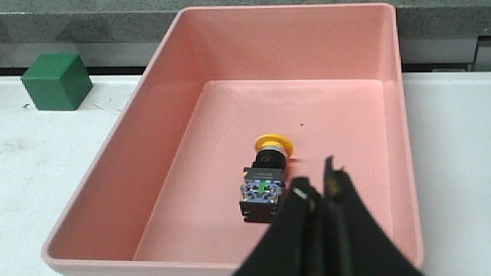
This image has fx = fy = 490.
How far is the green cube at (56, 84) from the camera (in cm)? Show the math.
Physical span ~ 6.5 cm
Edges: (56, 54), (56, 109)
Apparent span = 109 - 54 = 55 px
Distance from the camera = focal length * physical span / apparent span = 490 * 6.5 / 55 = 57.9 cm
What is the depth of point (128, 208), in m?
0.41
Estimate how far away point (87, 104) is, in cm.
58.4
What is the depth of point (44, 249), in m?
0.31
